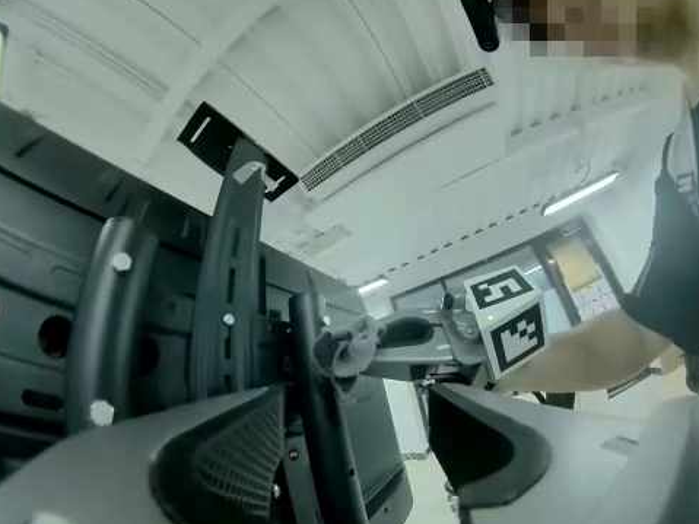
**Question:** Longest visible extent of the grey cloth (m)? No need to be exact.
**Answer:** Approximately 0.07 m.

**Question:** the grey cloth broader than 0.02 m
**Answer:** Yep

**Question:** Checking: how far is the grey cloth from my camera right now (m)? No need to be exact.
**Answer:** 0.20 m or so.

